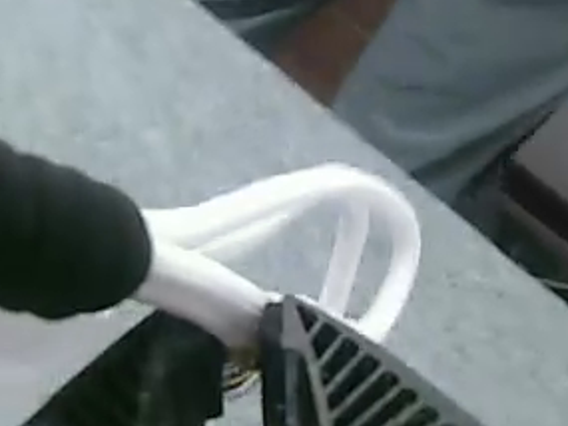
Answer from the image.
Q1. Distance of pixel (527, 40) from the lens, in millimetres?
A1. approx. 764 mm

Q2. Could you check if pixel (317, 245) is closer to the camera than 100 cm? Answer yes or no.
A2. yes

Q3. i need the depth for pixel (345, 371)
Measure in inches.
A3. approx. 4.5 in

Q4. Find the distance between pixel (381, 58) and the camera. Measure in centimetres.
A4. approx. 85.0 cm

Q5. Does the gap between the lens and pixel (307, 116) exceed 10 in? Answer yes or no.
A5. yes

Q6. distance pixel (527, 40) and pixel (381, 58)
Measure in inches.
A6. approx. 5.7 in

